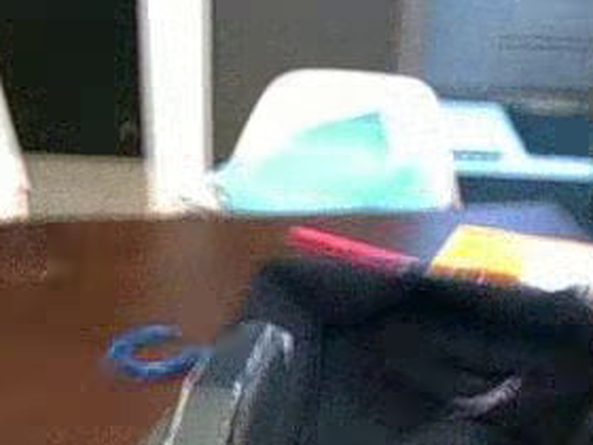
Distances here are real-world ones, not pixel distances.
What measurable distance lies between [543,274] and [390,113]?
0.460m

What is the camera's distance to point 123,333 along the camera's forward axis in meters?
0.559

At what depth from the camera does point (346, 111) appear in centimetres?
108.0

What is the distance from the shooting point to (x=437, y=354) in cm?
39.1

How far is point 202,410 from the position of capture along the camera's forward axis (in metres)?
0.084

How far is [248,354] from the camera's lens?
0.292 ft

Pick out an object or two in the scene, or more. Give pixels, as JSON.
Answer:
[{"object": "small blue ring", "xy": [149, 354]}]

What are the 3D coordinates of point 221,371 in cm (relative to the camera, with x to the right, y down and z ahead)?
(-0.7, 1.5, 8.9)

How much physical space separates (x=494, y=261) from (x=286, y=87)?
0.492 metres

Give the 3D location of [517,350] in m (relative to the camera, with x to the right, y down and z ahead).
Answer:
(0.099, 0.057, 0.382)

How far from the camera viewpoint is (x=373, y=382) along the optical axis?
390 millimetres

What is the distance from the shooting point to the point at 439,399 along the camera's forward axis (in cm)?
38.4

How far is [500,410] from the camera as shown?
0.375m
